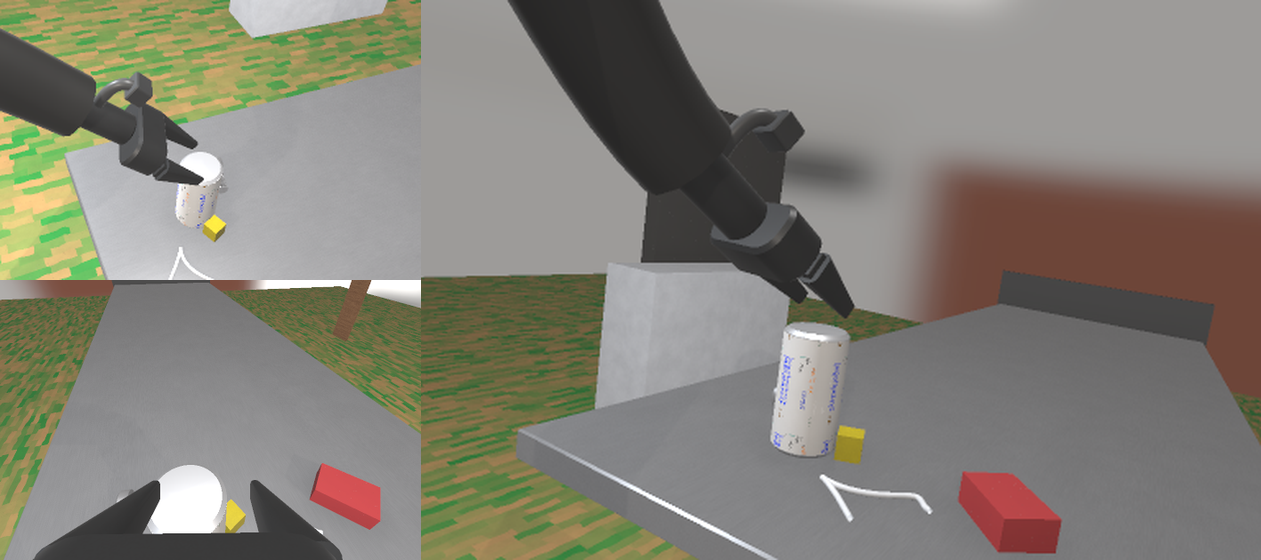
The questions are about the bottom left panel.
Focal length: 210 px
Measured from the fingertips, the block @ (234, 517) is 131 mm away.
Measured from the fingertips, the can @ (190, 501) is 32 mm away.
